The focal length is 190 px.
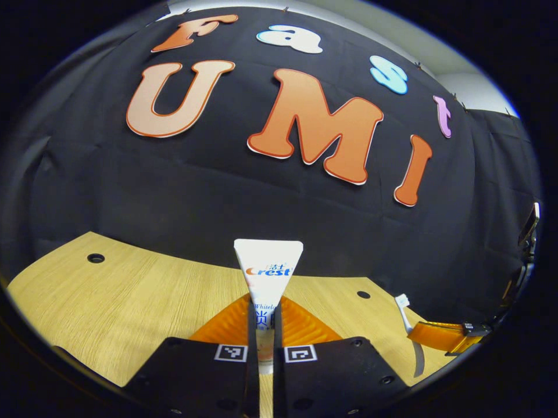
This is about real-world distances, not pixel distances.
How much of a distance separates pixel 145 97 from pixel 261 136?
40.1 cm

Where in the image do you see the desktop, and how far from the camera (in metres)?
(122, 296), 0.254 metres

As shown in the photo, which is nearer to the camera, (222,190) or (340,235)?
(222,190)

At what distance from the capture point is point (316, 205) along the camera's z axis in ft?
1.774

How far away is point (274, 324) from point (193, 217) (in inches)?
18.53

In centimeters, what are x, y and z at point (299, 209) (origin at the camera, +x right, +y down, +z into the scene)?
(6.0, 0.1, 53.6)

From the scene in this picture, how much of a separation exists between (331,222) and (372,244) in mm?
231

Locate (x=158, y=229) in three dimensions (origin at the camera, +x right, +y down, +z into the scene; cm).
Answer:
(-37.0, 7.0, 48.3)

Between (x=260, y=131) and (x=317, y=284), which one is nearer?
(x=260, y=131)

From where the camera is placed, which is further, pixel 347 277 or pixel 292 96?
pixel 347 277

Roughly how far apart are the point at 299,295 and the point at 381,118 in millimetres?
687

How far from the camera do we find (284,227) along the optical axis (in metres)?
0.548

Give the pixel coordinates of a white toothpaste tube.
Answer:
[268,270]

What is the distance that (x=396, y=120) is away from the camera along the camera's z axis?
472mm

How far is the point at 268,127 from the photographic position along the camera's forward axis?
44.7 cm

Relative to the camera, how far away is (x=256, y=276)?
11.1cm

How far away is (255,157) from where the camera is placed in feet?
1.537

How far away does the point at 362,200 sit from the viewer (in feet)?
1.830

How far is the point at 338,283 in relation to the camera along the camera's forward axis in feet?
2.067

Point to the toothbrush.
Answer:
(402, 307)
